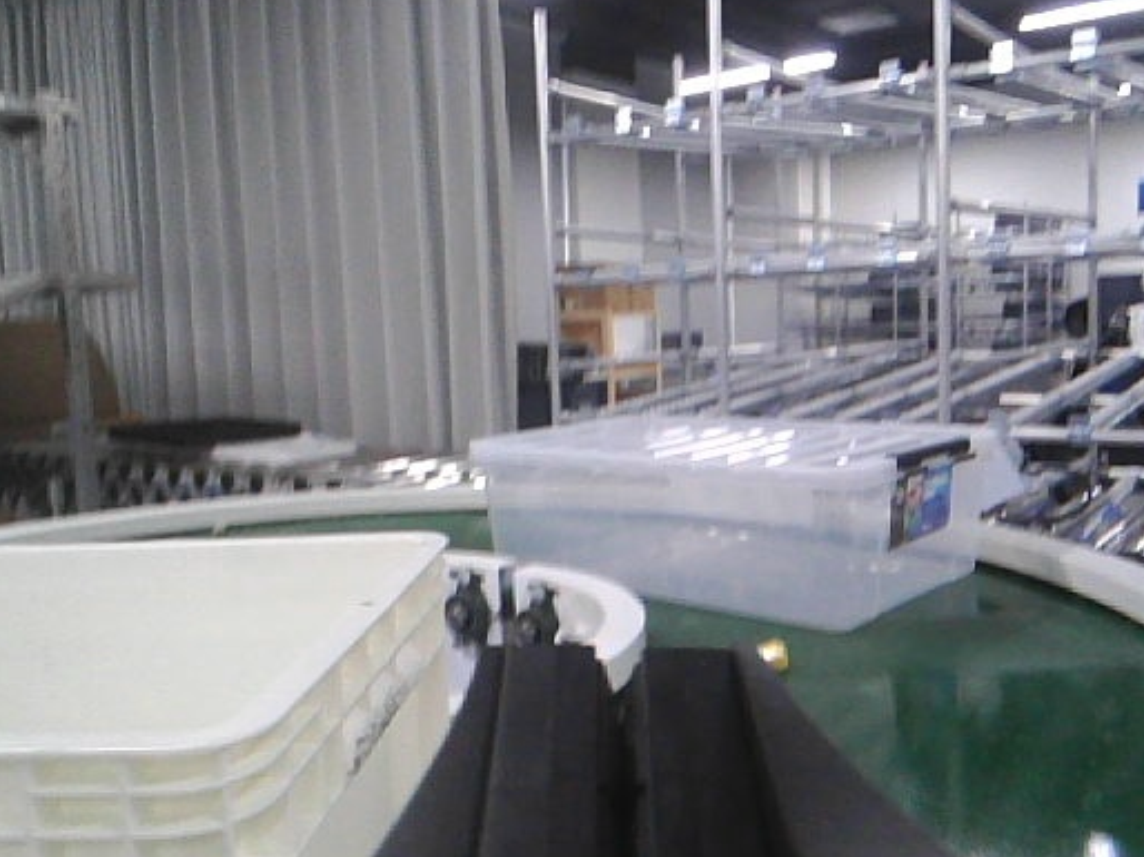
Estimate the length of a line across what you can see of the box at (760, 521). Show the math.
Real span ≈ 61.8 cm
Edge pixels: (490, 510), (974, 531)
Span in the image = sqrt((974 - 490)^2 + (531 - 510)^2) = 484 px
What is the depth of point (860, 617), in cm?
112.9
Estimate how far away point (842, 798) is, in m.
0.092
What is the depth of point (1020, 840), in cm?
66.2
